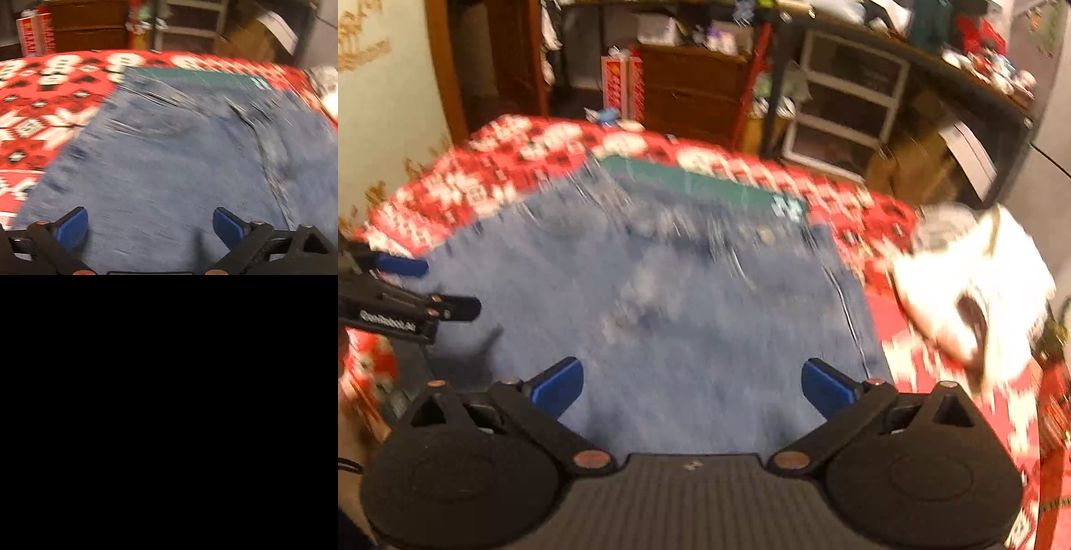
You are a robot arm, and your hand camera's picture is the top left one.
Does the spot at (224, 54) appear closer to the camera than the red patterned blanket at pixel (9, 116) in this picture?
No.
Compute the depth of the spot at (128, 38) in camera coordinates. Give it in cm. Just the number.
125.3
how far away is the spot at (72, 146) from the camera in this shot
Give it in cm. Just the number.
23.5
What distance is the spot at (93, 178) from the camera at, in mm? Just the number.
211
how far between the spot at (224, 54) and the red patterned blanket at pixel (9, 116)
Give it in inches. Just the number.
55.5
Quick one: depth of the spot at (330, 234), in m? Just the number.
0.189
